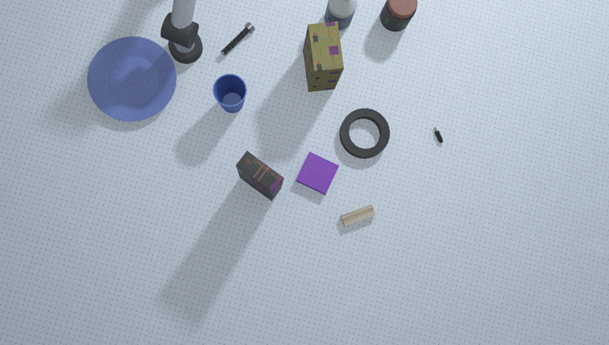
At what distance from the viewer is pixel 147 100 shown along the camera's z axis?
4.385ft

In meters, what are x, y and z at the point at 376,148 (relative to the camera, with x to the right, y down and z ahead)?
(0.167, -0.056, 1.340)

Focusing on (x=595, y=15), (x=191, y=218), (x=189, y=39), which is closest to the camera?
(x=189, y=39)

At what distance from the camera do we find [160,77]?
4.409 feet

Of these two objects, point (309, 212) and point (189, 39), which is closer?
point (189, 39)

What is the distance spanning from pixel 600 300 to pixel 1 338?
4.440ft

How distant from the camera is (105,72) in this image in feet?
4.38

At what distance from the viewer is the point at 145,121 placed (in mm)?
1334

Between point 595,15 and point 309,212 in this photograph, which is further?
point 595,15

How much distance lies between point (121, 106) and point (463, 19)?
846mm

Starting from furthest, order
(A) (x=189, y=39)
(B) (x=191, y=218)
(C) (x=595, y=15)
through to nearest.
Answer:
(C) (x=595, y=15) > (B) (x=191, y=218) > (A) (x=189, y=39)

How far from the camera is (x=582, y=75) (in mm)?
1426

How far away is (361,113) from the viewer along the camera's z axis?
1.35 metres

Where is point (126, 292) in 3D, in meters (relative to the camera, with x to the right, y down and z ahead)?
(-0.395, 0.266, 1.280)

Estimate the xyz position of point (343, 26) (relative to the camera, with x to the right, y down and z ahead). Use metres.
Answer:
(0.092, -0.343, 1.365)

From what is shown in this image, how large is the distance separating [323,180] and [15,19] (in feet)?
2.65

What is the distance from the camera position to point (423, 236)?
1.34 m

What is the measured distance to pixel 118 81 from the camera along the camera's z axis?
4.388 feet

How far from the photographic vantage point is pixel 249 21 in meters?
1.38

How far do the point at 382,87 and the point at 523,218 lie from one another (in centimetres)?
45.5

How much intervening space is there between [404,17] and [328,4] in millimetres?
177

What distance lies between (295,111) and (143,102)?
1.157ft
